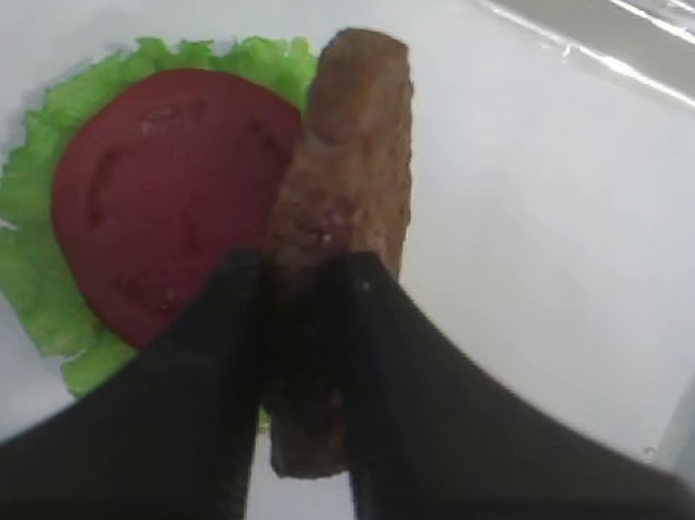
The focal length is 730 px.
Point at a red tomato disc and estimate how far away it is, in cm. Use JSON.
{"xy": [169, 181], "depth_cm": 20.8}
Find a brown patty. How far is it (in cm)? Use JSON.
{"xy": [346, 191], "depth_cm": 11.8}
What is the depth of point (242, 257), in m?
0.115
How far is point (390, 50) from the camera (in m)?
0.137
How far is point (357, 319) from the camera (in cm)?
9.6
